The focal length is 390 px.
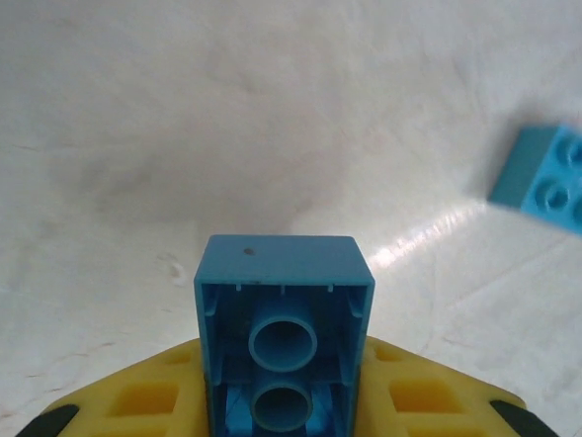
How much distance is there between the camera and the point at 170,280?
0.144 meters

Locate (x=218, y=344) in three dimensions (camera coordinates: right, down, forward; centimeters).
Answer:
(-1.4, 2.5, 7.8)

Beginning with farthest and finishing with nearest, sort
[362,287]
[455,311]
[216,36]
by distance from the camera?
[455,311], [216,36], [362,287]

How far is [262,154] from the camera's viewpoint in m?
0.139

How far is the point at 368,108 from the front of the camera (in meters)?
0.140

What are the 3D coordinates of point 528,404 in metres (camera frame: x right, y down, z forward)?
(0.105, 0.082, 0.174)

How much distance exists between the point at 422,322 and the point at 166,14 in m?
0.149

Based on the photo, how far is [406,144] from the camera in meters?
0.144

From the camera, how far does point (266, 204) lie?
14.3cm

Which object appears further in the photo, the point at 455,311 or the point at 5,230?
the point at 455,311

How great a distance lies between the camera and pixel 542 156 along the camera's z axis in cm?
13.3

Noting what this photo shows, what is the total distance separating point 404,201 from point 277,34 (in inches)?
2.99

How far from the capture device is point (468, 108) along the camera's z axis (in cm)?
14.4

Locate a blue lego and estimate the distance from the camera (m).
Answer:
(284, 317), 0.068 m

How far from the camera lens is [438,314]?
0.160 meters

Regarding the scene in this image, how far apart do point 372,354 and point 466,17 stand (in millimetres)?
123

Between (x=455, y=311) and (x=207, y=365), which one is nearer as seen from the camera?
(x=207, y=365)
